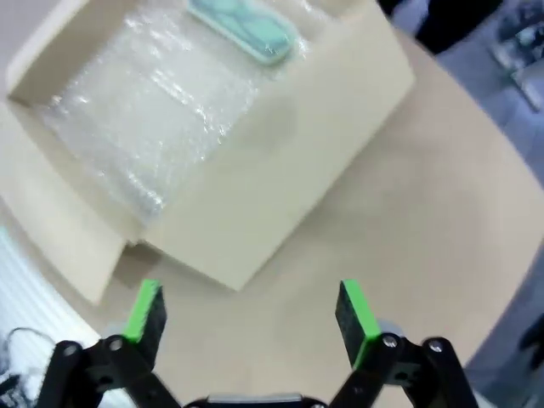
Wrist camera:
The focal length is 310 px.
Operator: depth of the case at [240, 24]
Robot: Roughly 31.5 cm.
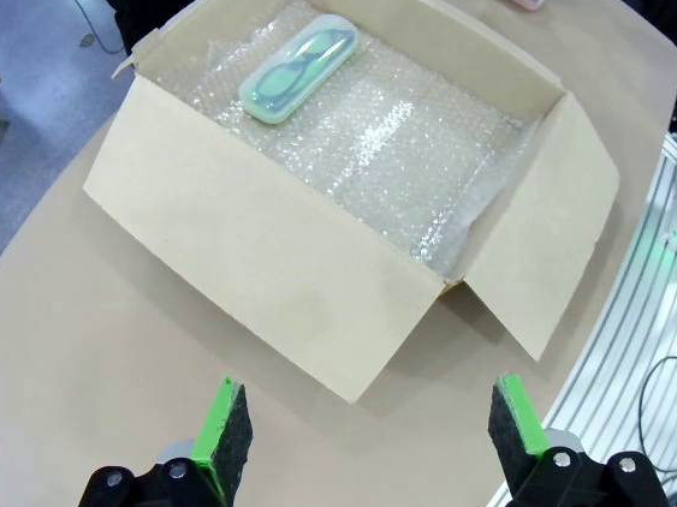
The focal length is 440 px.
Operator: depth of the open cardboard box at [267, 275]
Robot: Roughly 35.0 cm.
